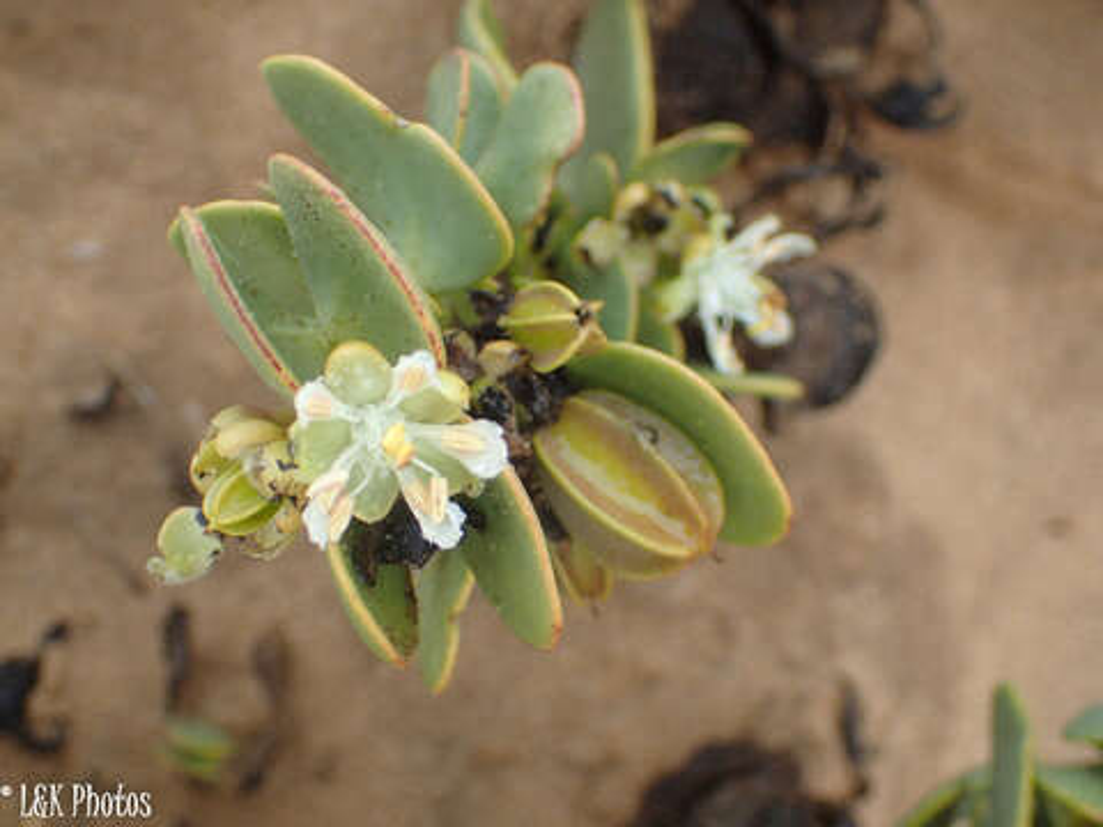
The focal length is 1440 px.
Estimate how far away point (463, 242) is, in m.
0.097
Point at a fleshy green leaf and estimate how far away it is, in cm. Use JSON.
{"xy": [396, 175], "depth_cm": 9.7}
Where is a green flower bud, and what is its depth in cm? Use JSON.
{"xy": [552, 325], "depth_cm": 9.7}
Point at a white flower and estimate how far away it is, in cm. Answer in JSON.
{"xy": [389, 446], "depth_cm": 8.4}
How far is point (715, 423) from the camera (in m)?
0.099
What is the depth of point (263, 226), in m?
0.095
